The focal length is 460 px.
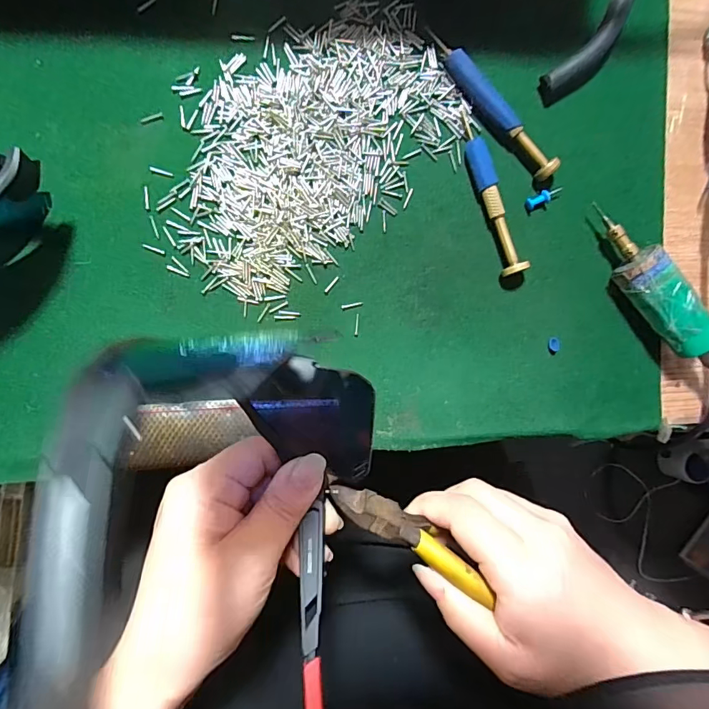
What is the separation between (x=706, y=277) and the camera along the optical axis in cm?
28.6

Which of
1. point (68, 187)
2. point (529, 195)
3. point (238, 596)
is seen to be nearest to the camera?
point (238, 596)

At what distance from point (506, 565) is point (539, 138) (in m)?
0.237

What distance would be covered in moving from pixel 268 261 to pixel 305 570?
0.157 meters

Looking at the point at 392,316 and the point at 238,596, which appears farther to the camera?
the point at 392,316

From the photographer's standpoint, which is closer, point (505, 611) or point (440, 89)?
point (505, 611)

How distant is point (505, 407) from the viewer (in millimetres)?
273

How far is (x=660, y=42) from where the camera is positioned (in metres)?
0.276

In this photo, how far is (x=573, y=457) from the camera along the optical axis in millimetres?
1195

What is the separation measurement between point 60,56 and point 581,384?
0.342m

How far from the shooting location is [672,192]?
0.932 feet

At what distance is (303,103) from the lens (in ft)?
0.817

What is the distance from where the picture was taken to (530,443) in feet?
4.215

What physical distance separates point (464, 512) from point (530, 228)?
16.9 centimetres

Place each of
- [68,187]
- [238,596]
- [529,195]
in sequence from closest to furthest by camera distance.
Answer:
[238,596]
[68,187]
[529,195]

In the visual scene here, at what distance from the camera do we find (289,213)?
0.820ft

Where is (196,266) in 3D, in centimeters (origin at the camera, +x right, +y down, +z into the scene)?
(-8.6, -4.8, 24.8)

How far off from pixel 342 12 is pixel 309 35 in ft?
0.075

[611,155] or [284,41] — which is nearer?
[284,41]

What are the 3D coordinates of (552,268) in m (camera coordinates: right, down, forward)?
(0.118, -0.051, 0.272)

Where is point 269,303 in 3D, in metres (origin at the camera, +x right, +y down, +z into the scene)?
(-0.047, -0.029, 0.254)

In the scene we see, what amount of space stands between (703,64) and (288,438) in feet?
1.112

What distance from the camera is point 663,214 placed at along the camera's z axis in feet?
0.921
